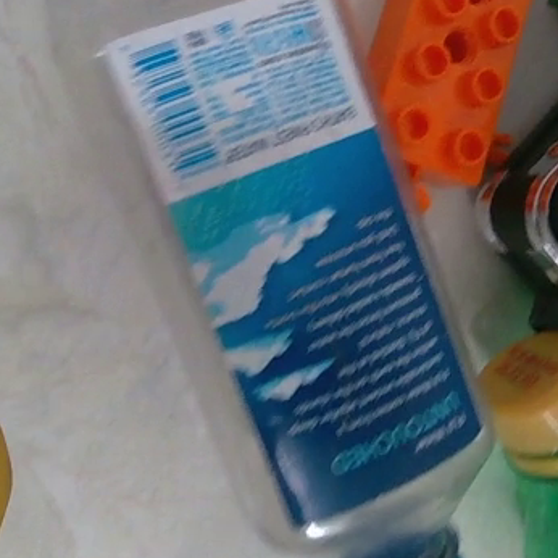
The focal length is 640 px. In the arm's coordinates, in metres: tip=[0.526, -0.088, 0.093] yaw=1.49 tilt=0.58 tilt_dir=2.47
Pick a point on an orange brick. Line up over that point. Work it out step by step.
Orange brick: at (470, 4)
Spot straight below the gripper: (255, 422)
Offset right in the image ≈ 0.065 m
Offset up in the image ≈ 0.088 m
Image right, in the arm's axes = (cos(yaw), sin(yaw)) = (cos(1.49), sin(1.49)) = (0.081, 0.997)
Image up, in the arm's axes = (-sin(yaw), cos(yaw)) = (-0.997, 0.081)
Move = offset right × image right + offset up × image up = 0.065 × (0.081, 0.997) + 0.088 × (-0.997, 0.081) = (-0.082, 0.072) m
Goal = tip + move = (0.526, -0.088) + (-0.082, 0.072) = (0.444, -0.016) m
Length of the move = √((-0.082)² + 0.072²) = 0.109 m
Lined up before moving (within 0.02 m)? 0.109 ≥ 0.02, so no
